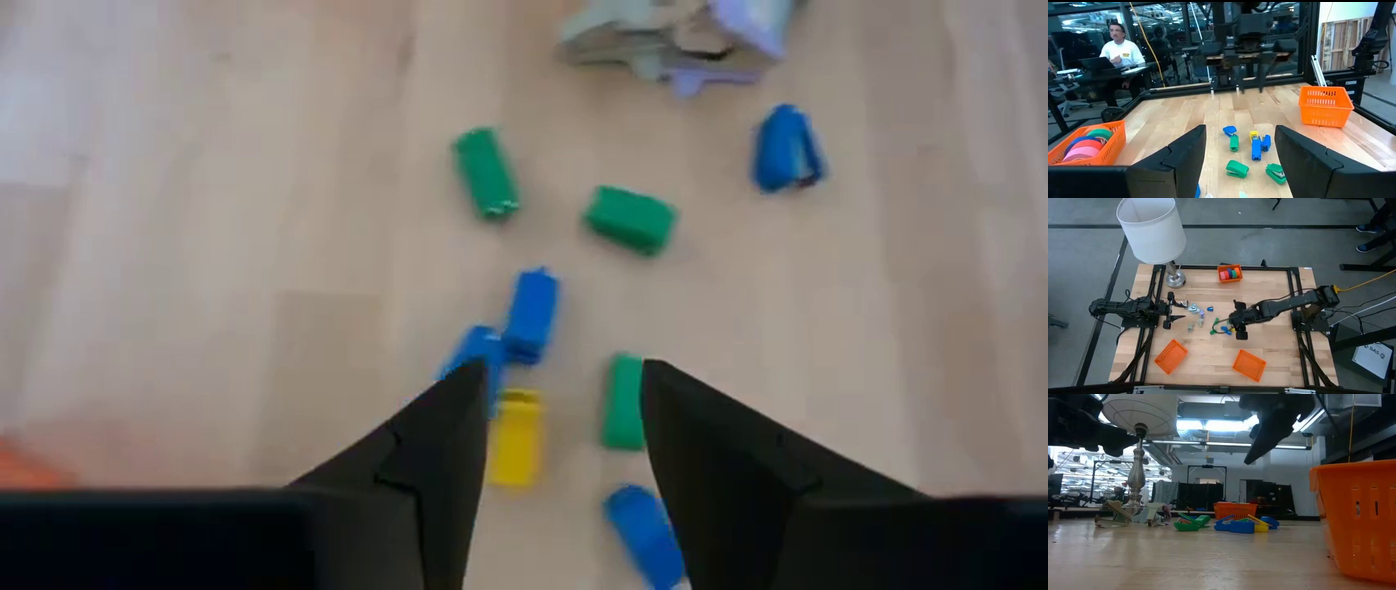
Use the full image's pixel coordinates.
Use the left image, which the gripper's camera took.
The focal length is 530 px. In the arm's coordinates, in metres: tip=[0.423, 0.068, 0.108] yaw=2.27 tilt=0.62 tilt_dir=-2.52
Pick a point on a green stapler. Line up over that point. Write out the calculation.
Green stapler: at (623, 402)
Spot straight below the gripper: (537, 409)
Gap right in the image ≈ 0.035 m
Gap up in the image ≈ 0.003 m
Image right, in the arm's axes = (cos(yaw), sin(yaw)) = (cos(2.27), sin(2.27)) = (-0.644, 0.765)
Image up, in the arm's axes = (-sin(yaw), cos(yaw)) = (-0.765, -0.644)
Move = gap right * image right + gap up * image up = 0.035 * (-0.644, 0.765) + 0.003 * (-0.765, -0.644) = (-0.025, 0.025) m
Goal = tip + move = (0.423, 0.068) + (-0.025, 0.025) = (0.398, 0.093) m
Length of the move = sqrt((-0.025)^2 + 0.025^2) = 0.035 m
Lined up already (within 0.02 m)? 0.035 >= 0.02, so no
